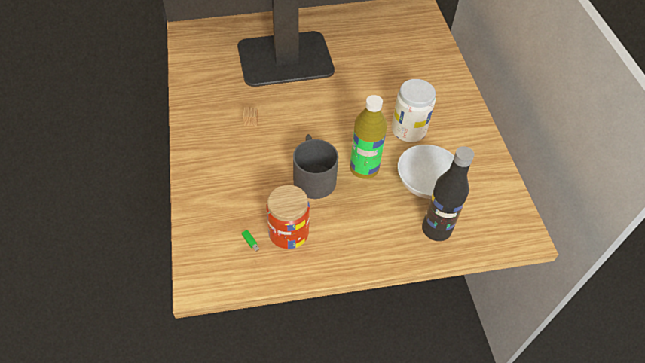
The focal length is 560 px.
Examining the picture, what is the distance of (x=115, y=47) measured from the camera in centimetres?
244.9

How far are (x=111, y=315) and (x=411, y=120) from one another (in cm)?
113.4

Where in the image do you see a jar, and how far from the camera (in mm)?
[288,216], 965 mm

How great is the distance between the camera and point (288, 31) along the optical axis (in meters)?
1.268

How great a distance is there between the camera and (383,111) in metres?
1.276

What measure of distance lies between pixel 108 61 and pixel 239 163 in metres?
1.507

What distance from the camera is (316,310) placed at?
5.713 feet

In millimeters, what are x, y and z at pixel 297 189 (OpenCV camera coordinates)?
(-45, 14, 1000)

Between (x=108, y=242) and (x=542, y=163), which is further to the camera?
(x=108, y=242)

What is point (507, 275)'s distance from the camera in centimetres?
150.9

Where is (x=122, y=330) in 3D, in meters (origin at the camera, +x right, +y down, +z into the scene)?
(-0.605, 0.450, 1.684)

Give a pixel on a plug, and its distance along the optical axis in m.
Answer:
(250, 240), 1.048 m

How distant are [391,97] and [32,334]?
127.4cm

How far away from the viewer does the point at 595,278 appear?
6.039ft

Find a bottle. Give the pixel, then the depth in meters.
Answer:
(448, 197), 0.960 meters

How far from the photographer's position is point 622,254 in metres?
1.900

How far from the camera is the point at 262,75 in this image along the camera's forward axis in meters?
1.319

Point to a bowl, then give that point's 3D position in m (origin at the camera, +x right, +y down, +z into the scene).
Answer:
[423,168], at (0.215, -0.028, 1.173)

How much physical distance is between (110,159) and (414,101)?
136.2cm

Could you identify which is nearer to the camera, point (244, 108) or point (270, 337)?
point (244, 108)
